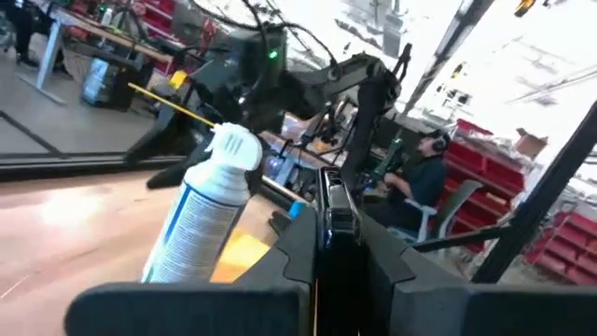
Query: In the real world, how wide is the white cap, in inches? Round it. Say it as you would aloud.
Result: two inches
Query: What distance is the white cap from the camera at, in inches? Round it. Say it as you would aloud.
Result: eleven inches
